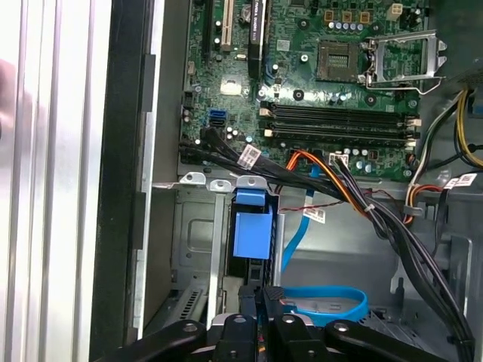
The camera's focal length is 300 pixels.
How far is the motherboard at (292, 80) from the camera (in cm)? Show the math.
True size ≈ 24.0 cm
Edge pixels: (186, 71), (417, 91)
Size in pixels = √((417 − 186)² + (91 − 71)²) = 232 px
Depth = focal length × true size ÷ size in pixels = 300 × 24.0 ÷ 232 = 31.0 cm
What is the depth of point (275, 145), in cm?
31.0
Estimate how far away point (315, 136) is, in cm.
28.9
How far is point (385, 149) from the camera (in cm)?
30.9
